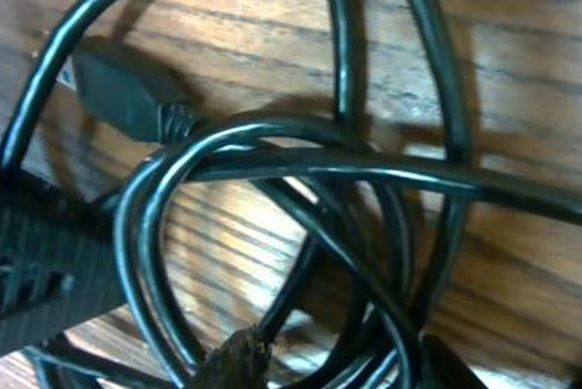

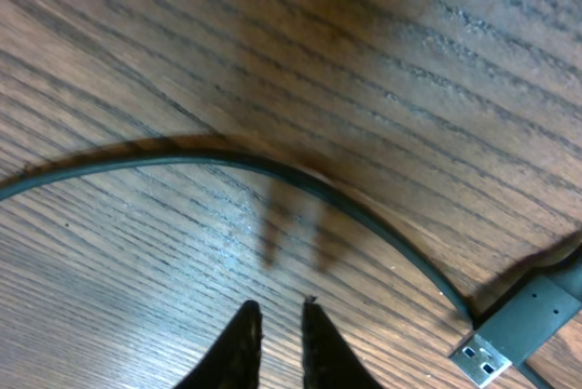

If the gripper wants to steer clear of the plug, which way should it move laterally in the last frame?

Left

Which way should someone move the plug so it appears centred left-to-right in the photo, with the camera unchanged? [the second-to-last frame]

Right

